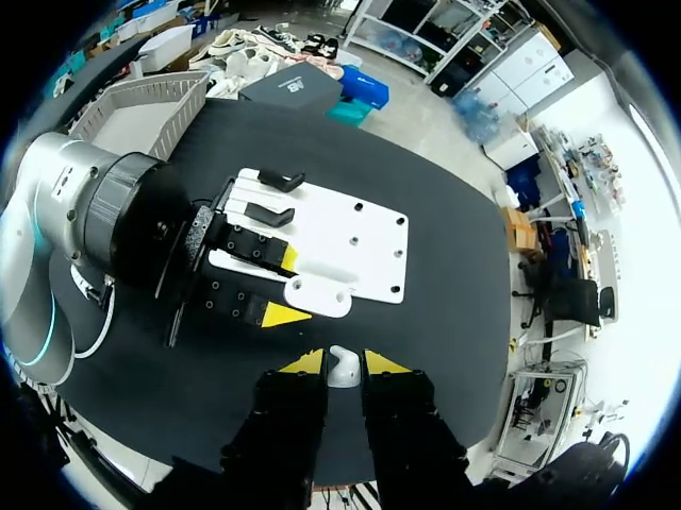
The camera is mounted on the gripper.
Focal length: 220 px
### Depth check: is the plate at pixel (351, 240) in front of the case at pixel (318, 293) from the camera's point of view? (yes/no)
No

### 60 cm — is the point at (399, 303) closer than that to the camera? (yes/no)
Yes

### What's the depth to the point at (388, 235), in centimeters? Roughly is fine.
37

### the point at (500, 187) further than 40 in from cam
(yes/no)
Yes

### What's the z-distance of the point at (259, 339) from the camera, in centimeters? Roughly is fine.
28

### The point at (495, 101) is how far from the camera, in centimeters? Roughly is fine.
184

